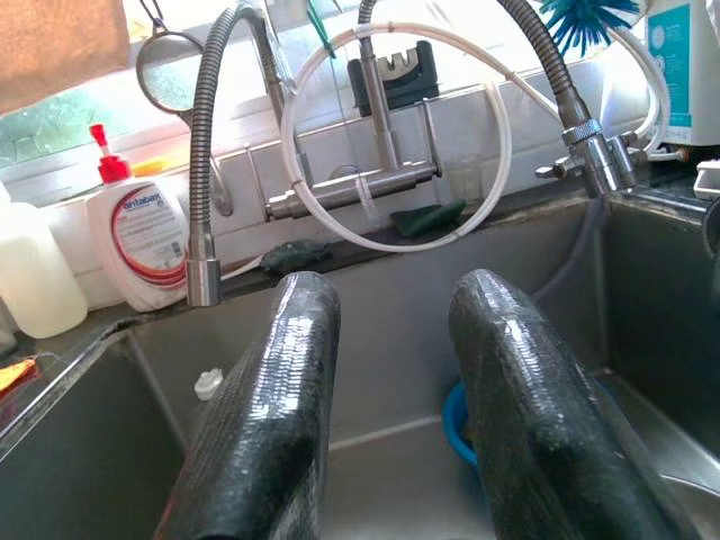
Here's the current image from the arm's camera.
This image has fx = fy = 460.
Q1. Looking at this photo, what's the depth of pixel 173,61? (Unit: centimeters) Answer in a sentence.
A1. From the viewpoint of this photo, pixel 173,61 is 45.0 centimetres away.

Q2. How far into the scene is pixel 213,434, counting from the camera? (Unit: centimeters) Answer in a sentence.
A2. Seen from the camera, pixel 213,434 lies at a depth of 5.8 centimetres.

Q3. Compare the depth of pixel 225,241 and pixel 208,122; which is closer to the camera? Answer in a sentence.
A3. In this photo, of pixel 225,241 and pixel 208,122, the one closer to the camera is pixel 208,122.

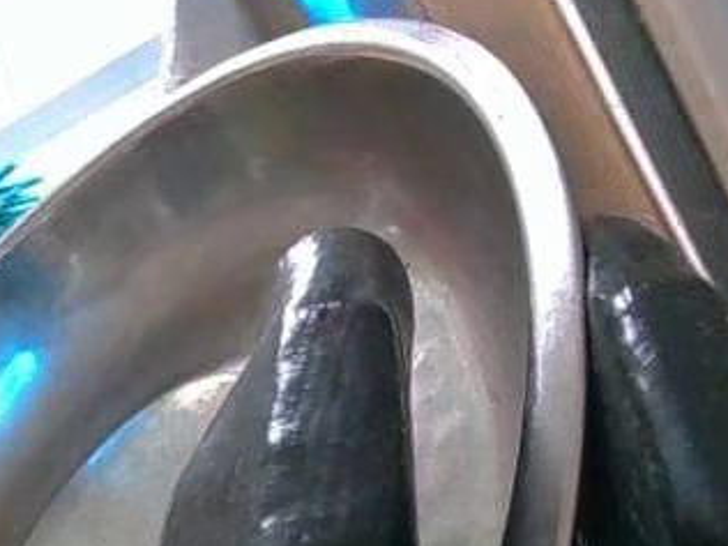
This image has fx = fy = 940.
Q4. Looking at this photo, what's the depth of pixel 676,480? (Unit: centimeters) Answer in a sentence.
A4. From the viewpoint of this photo, pixel 676,480 is 6.1 centimetres away.

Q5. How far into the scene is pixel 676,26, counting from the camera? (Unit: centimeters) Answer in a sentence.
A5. Seen from the camera, pixel 676,26 lies at a depth of 34.1 centimetres.

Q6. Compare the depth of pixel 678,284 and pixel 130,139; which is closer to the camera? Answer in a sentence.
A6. In this photo, of pixel 678,284 and pixel 130,139, the one closer to the camera is pixel 678,284.

